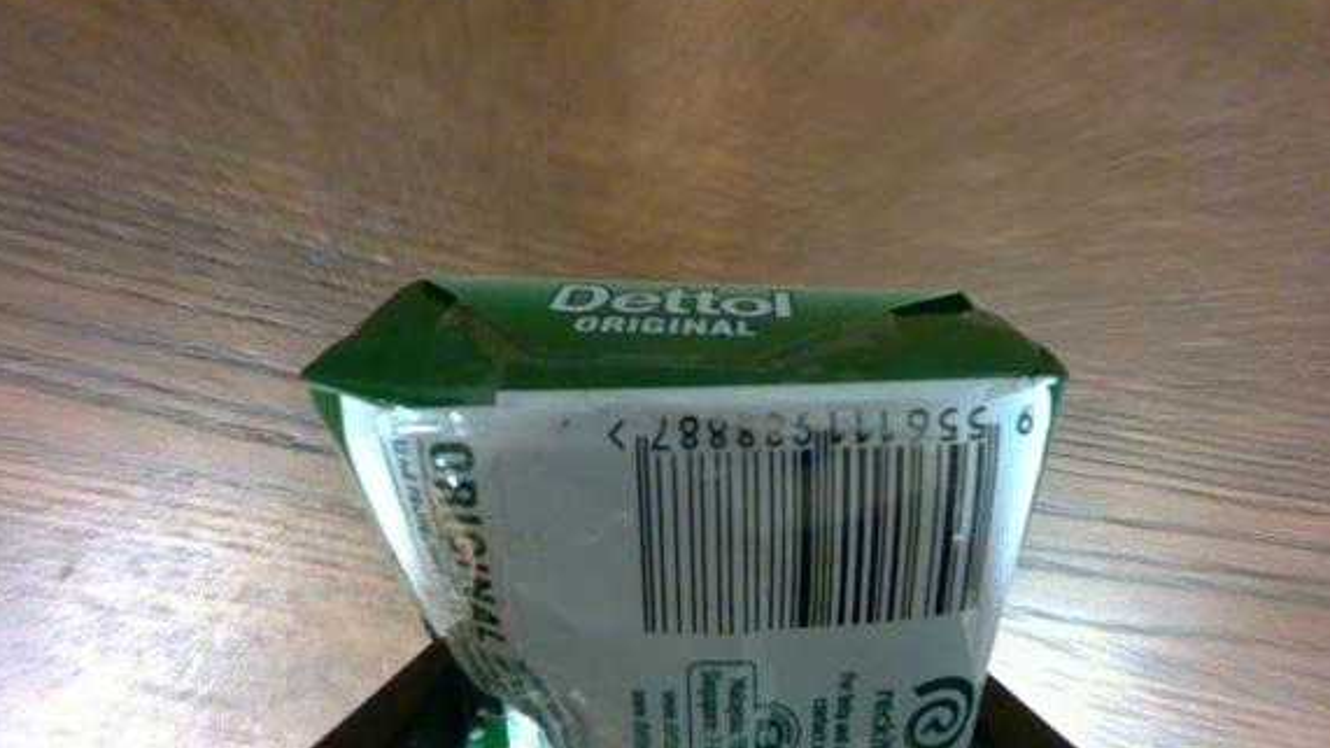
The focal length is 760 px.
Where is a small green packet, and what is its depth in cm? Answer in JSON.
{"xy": [699, 476], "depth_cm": 5.8}
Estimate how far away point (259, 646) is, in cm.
13.5
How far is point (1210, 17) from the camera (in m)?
0.112
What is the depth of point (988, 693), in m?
0.070
